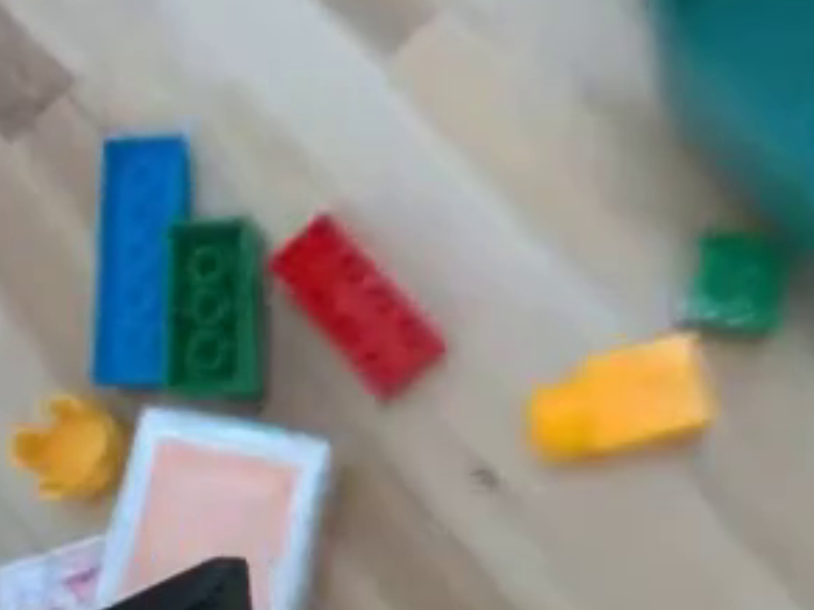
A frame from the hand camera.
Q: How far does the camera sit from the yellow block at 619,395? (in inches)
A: 11.6 in
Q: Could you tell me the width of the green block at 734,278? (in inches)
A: 1.3 in
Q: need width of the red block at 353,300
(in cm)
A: 3.2 cm
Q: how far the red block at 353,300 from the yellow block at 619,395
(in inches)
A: 3.9 in
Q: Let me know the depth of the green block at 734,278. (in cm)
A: 30.4 cm
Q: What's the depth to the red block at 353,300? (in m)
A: 0.322 m
